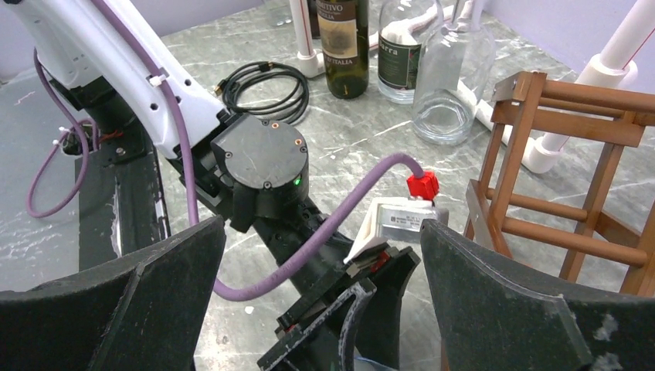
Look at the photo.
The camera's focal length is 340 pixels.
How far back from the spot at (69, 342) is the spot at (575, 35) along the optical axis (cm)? 48.9
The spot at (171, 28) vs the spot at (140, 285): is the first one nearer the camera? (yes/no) No
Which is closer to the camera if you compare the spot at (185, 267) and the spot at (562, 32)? spot at (185, 267)
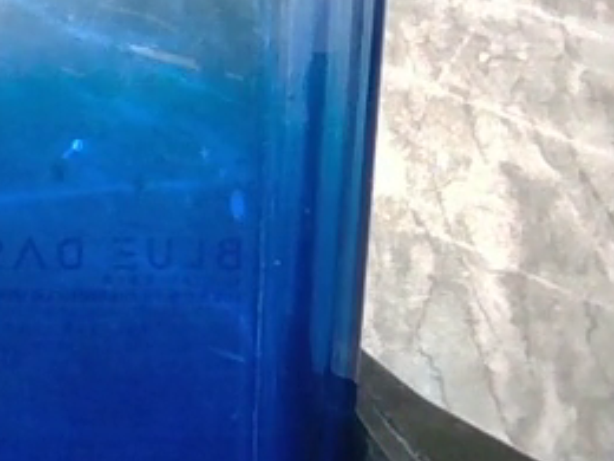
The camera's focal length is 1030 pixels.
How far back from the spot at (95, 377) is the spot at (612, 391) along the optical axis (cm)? 15.4
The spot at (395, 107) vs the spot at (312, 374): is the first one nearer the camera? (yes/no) No
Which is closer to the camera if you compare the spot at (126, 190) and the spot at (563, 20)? spot at (126, 190)
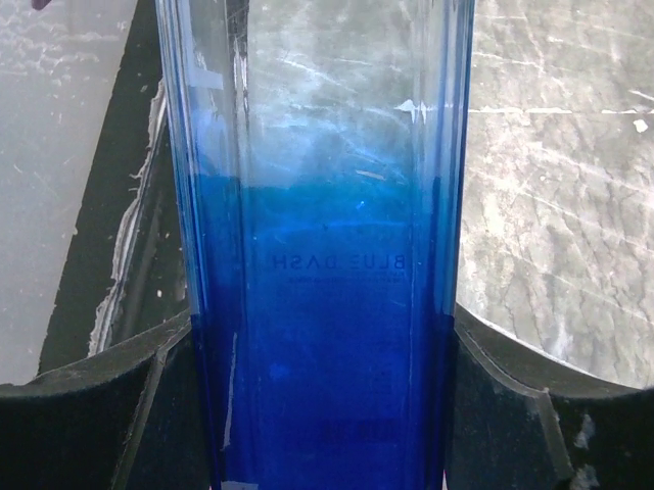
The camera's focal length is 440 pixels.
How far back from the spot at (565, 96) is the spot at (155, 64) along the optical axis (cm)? 10.0
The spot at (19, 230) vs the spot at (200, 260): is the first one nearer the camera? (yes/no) No
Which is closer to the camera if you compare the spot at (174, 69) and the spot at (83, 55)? spot at (174, 69)
